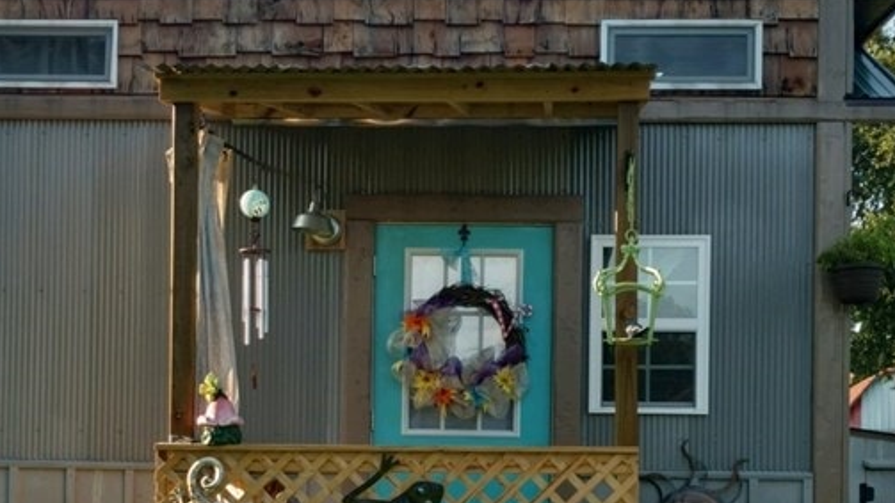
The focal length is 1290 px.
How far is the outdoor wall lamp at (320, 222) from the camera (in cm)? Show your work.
Endpoints: (304, 209), (338, 248)
Physical span ≈ 28.1 cm
Apparent span = √((338 - 304)² + (248 - 209)²) = 52 px
Distance = focal length · physical span / apparent span = 1290 · 28.1 / 52 = 697.1 cm
